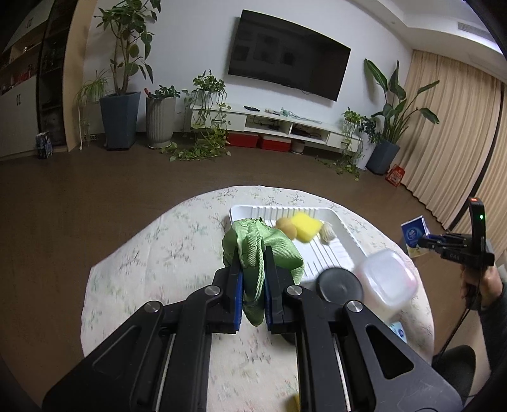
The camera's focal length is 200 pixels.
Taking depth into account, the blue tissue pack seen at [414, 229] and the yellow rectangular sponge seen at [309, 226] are 23.3cm apart.
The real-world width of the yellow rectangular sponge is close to 6.1cm.
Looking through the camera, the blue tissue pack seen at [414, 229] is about 28.3cm away.
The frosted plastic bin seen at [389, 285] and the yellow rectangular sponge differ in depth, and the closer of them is the frosted plastic bin.
